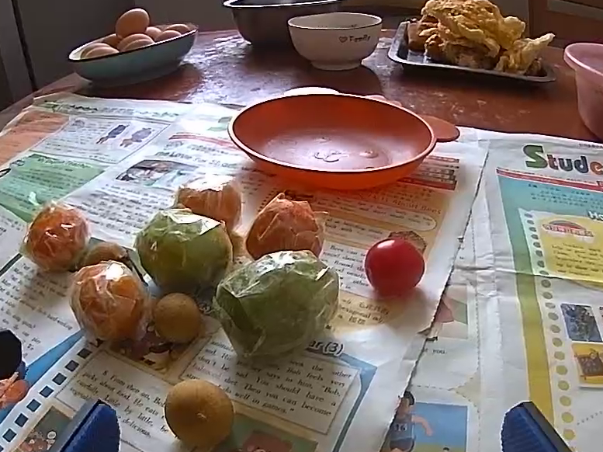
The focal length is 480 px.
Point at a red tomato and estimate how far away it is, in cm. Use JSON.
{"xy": [394, 266], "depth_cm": 22.7}
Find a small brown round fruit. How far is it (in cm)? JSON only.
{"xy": [199, 412], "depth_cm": 16.7}
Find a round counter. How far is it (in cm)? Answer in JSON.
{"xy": [470, 90], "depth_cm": 47.5}
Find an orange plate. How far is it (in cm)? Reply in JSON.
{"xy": [331, 140], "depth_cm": 37.2}
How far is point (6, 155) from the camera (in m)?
0.42
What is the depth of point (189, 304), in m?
0.22
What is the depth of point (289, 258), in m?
0.20
